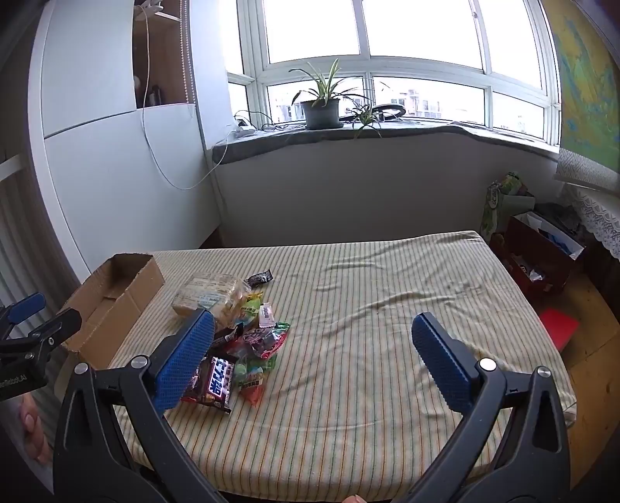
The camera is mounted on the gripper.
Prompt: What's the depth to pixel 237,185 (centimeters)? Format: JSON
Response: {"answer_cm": 85.9}

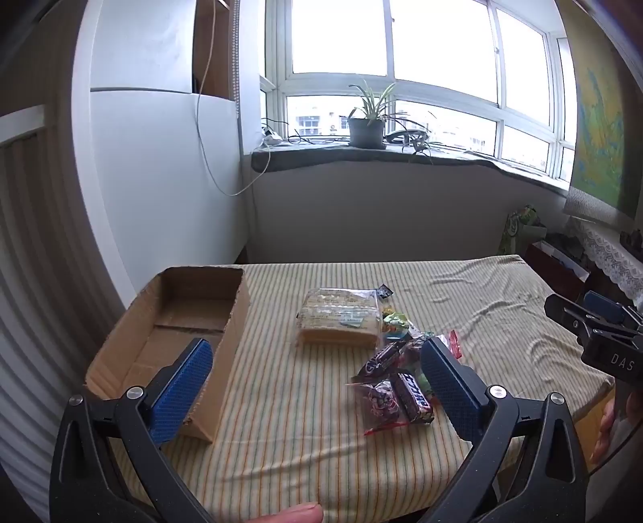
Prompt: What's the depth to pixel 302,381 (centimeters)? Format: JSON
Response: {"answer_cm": 27.0}

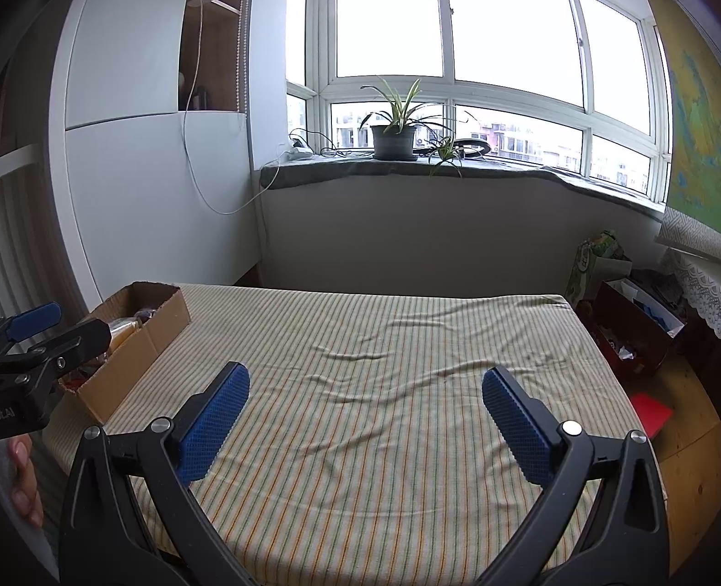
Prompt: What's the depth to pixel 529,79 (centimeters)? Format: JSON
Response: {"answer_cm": 101.6}

